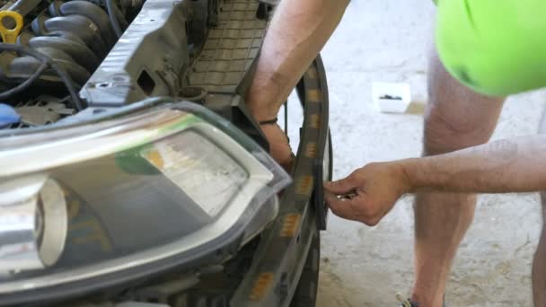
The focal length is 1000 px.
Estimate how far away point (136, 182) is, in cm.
134.5
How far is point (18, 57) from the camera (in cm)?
160.0
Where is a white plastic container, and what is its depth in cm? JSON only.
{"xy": [391, 96], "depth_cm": 277.7}
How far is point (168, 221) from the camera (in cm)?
136.0
